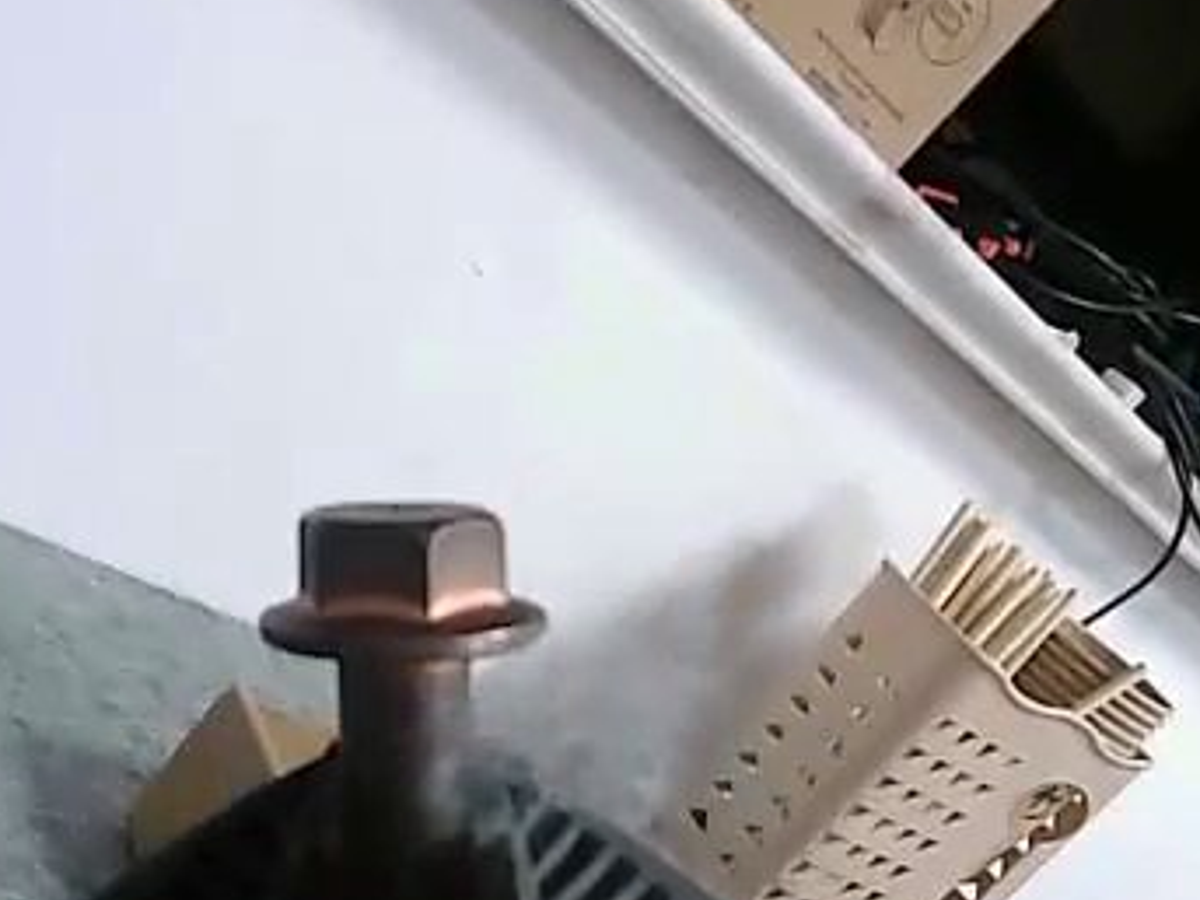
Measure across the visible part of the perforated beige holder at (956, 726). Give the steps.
Physical span ≈ 12.4 cm
Edge pixels: (808, 658), (1026, 876)
Span in pixels = √((1026 - 808)² + (876 - 658)²) = 308 px
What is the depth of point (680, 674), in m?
0.67
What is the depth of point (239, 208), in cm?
47.3
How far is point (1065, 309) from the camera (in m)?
0.68
